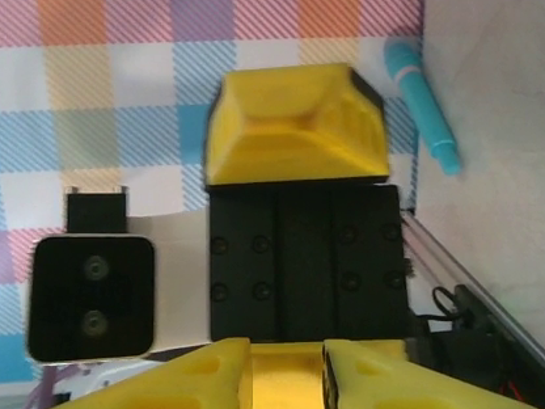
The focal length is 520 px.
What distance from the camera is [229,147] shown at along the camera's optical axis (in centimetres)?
13.2

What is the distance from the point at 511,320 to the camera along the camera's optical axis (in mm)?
498

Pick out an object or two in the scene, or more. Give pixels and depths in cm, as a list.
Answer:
- blue pen (422, 104): 62.8 cm

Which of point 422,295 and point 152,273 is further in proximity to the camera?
point 422,295

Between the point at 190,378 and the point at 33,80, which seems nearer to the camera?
the point at 190,378

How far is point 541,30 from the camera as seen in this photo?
0.413 meters

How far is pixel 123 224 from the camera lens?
0.626 ft

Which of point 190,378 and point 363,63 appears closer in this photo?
point 190,378

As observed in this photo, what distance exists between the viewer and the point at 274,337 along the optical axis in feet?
0.574

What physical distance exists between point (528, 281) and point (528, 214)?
0.061 m

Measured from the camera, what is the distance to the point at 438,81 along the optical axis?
633mm

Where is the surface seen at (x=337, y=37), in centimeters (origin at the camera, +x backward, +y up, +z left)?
(-71.2, 23.6, -9.2)

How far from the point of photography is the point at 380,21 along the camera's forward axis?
0.710 m

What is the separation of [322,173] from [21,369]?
2.801ft

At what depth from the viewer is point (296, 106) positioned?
0.119 metres

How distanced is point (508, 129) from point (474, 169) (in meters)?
0.084

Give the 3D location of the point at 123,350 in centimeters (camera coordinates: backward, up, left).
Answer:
(-17.8, -4.9, 5.0)

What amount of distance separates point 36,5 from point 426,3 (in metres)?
0.513
